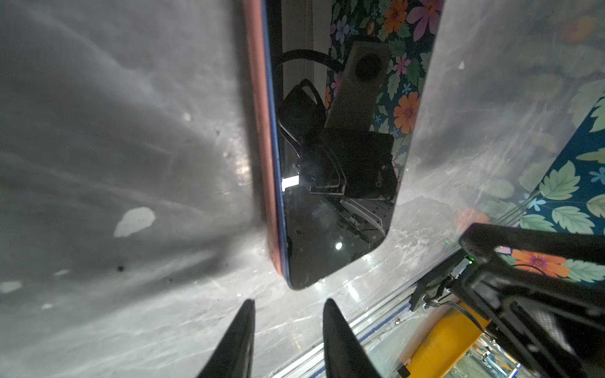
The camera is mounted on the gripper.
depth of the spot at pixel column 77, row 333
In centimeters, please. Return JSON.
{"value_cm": 8.0}
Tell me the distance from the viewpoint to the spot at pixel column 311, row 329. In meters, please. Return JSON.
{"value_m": 0.191}
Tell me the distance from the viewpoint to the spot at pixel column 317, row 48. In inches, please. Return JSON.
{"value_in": 2.9}
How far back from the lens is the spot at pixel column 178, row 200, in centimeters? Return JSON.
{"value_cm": 7.5}
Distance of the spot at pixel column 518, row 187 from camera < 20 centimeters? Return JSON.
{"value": false}
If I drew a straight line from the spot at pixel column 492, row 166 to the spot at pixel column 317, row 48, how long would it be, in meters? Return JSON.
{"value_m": 0.264}
